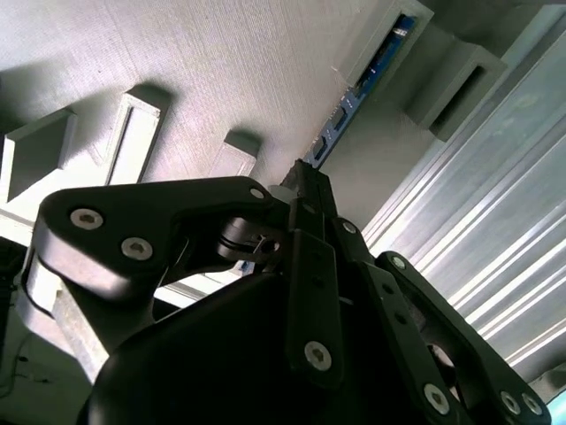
Tell me the distance from the camera to the point at x=60, y=310. Reply in plain English. Maybe 7.4 cm.
Tell me the distance from the camera to the gray fixture plate at pixel x=222, y=72. Reply in plain English. Maybe 15.5 cm.
Tell me the distance from the camera to the point at x=80, y=132. Reply in plain English. Maybe 17.1 cm.
Tell me the distance from the camera to the point at x=470, y=207. Reply in plain English. Maybe 19.4 cm.
Tell me the distance from the camera to the point at x=293, y=156. Reply in plain English. Maybe 17.5 cm.
